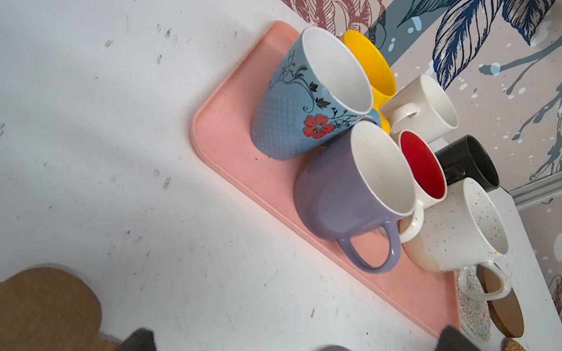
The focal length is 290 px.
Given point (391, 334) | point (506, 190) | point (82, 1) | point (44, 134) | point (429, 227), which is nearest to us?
point (44, 134)

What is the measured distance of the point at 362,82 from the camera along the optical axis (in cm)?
26.9

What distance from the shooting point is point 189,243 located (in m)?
0.221

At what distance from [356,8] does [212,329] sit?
50.7 cm

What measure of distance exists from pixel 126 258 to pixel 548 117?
83.4 centimetres

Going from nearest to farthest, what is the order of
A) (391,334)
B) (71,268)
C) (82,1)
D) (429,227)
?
(71,268) < (82,1) < (391,334) < (429,227)

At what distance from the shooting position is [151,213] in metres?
0.216

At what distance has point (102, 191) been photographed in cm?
20.3

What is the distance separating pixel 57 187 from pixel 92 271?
0.054m

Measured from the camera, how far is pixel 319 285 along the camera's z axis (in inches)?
10.84

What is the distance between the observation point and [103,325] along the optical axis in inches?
6.87

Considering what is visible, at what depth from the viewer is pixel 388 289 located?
1.068ft

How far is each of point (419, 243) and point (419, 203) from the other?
0.073 metres

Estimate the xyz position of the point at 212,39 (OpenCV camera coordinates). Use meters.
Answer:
(-0.075, -0.142, 0.331)

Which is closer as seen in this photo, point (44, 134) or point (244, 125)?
point (44, 134)

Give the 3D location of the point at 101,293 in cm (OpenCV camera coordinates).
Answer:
(-10.5, 6.5, 18.0)

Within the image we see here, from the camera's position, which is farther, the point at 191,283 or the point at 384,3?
the point at 384,3

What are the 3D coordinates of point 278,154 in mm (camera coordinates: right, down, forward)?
(-1, -20, 292)

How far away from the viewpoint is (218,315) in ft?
0.695

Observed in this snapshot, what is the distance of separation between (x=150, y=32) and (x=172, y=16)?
0.130 feet

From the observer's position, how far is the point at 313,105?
0.744 ft

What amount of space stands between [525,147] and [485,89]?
22.3 cm
